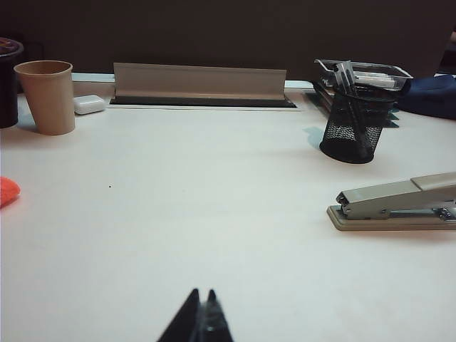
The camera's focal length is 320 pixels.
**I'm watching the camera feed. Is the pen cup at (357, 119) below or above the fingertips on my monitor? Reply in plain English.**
In the photo, the pen cup at (357, 119) is above the fingertips.

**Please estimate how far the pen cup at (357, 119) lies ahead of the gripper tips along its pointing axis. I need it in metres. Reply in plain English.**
The approach depth from the fingertips to the pen cup at (357, 119) is about 0.379 m.

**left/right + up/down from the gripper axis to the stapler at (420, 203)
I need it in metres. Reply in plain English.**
Aligning the claw with the stapler at (420, 203) in the tool frame takes 0.208 m to the right and 0.120 m down.

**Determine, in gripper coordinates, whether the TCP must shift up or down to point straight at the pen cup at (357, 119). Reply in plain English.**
In the tool frame, pointing straight at the pen cup at (357, 119) requires the gripper to move down.

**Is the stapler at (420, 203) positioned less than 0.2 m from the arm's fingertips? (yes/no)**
no

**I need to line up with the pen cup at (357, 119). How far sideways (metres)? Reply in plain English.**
The lateral offset of the pen cup at (357, 119) from the gripper fingertips is 0.181 m to the right.

